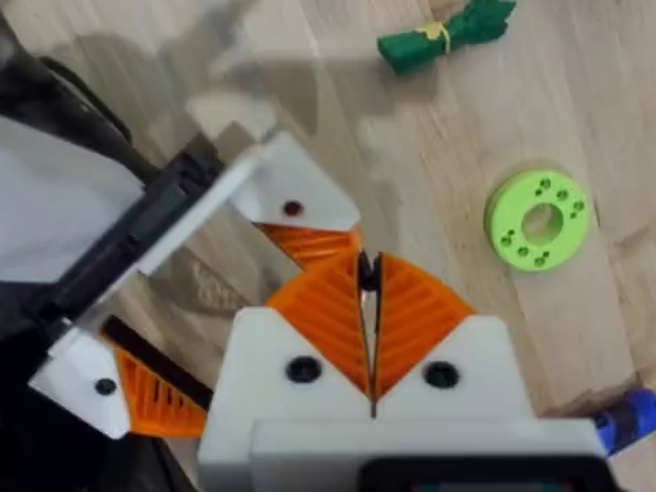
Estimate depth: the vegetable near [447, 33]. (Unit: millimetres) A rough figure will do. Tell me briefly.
The vegetable near [447, 33] appears at a camera distance of 361 millimetres.

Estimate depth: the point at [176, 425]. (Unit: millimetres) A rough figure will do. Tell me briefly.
The point at [176, 425] appears at a camera distance of 275 millimetres.

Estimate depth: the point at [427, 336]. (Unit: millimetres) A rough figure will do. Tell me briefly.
The point at [427, 336] appears at a camera distance of 150 millimetres.

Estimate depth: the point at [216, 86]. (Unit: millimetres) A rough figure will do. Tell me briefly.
The point at [216, 86] appears at a camera distance of 385 millimetres.

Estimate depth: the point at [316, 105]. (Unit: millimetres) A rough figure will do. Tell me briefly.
The point at [316, 105] appears at a camera distance of 393 millimetres.

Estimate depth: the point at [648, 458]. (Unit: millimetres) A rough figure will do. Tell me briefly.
The point at [648, 458] appears at a camera distance of 533 millimetres.

